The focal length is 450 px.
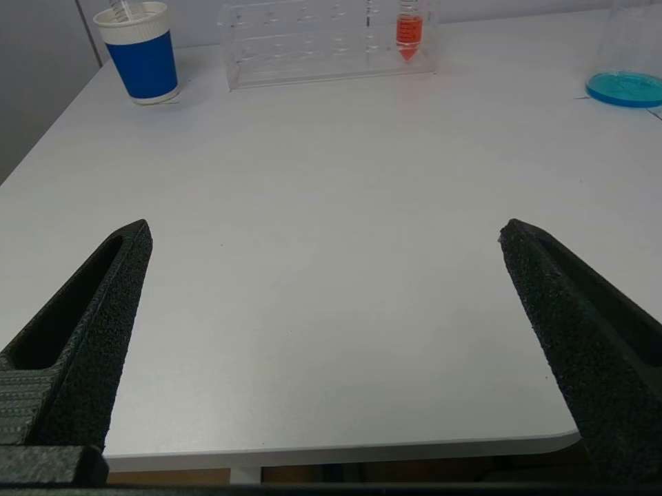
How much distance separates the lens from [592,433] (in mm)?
86

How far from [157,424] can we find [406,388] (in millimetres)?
126

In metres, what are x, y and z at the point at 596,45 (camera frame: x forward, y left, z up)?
(0.557, -0.318, 0.243)

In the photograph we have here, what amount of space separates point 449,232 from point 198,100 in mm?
343

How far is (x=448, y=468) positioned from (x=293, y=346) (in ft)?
0.320

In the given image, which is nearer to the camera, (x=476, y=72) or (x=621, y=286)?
(x=621, y=286)

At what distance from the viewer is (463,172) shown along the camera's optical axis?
14.52 inches

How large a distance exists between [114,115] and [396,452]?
467 mm

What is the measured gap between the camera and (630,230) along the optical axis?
1.020ft

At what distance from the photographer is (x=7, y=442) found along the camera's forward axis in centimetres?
5.8

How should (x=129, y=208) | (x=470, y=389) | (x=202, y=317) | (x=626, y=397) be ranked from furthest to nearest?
(x=129, y=208), (x=202, y=317), (x=470, y=389), (x=626, y=397)

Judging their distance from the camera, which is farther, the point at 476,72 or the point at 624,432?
the point at 476,72

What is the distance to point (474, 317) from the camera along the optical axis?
0.260m

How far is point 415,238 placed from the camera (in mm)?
312

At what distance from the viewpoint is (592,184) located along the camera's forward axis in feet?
1.150

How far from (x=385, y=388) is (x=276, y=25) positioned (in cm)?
45.6

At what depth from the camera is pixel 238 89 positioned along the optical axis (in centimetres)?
51.8

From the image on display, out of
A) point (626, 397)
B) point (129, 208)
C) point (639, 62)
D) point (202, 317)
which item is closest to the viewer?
point (626, 397)

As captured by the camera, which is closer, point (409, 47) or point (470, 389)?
point (470, 389)

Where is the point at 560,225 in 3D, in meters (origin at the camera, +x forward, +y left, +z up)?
(0.317, -0.156, 0.015)

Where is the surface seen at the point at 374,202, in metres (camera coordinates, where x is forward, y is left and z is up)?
(0.344, -0.033, 0.035)

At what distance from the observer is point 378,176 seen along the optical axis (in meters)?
0.369

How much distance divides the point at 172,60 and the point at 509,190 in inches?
15.14
